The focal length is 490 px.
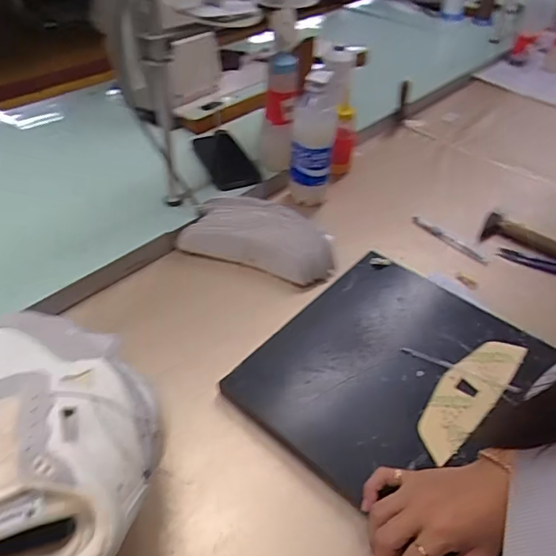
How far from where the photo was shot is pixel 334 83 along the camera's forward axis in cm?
69.3

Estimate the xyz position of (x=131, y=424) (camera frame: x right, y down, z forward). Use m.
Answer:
(-0.121, 0.121, 0.406)

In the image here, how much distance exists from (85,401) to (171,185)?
1.390 feet

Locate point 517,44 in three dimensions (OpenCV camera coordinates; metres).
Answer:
(0.615, -0.597, 1.257)

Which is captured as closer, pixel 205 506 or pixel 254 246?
pixel 205 506

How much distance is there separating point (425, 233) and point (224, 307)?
0.339 m

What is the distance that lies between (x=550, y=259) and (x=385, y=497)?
46.8 centimetres

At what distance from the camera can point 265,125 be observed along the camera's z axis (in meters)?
0.787

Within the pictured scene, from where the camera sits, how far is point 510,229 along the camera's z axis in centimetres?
75.8

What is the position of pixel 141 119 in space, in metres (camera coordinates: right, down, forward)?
(-0.264, -0.307, 0.951)

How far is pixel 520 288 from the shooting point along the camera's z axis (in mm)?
706

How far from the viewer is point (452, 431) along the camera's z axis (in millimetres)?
492

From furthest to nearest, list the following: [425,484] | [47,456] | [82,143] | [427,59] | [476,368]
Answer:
[427,59]
[82,143]
[476,368]
[425,484]
[47,456]

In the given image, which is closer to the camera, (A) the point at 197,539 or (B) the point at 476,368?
(A) the point at 197,539

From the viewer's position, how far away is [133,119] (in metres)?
0.942

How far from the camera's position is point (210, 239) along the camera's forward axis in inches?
26.88

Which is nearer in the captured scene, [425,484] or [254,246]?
[425,484]

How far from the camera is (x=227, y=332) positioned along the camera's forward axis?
616 millimetres

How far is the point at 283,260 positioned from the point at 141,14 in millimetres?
341

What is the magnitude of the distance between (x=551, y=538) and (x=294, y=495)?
0.246 m

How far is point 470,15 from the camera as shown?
4.747ft

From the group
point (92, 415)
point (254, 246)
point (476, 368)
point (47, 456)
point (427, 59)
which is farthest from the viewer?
point (427, 59)

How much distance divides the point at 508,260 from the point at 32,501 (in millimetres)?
656
